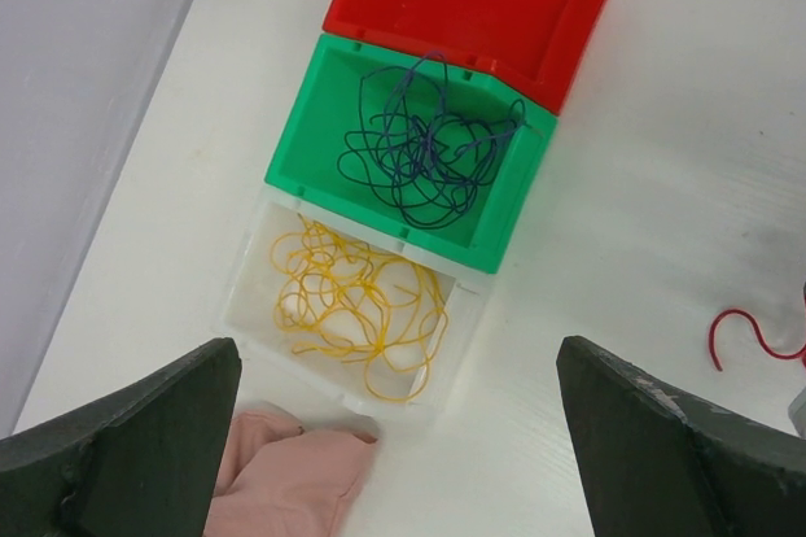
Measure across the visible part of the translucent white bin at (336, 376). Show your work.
Physical span ≈ 18.4 cm
Opposite edges: (235, 268), (460, 360)
Span in the image = √((460 − 235)² + (360 − 268)²) = 243 px
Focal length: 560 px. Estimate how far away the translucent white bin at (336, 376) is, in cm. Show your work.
Distance from the camera = focal length × physical span / span in the image = 560 × 18.4 / 243 = 42.4 cm
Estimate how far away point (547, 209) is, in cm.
42.1
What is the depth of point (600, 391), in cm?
11.6
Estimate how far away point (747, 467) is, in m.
0.068
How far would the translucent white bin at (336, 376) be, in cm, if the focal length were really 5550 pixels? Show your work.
Distance from the camera = focal length × physical span / span in the image = 5550 × 18.4 / 243 = 420.2 cm
